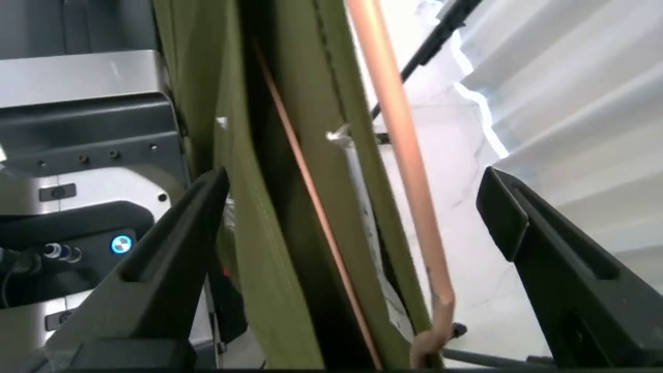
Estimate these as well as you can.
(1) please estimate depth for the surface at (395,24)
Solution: 153.9 centimetres
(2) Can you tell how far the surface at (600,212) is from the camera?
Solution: 111.2 centimetres
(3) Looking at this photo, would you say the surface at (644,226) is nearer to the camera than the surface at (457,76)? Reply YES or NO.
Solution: YES
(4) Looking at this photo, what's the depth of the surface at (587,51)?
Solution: 108.4 centimetres
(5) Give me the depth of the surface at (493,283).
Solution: 123.7 centimetres
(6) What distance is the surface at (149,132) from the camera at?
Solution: 33.0 centimetres
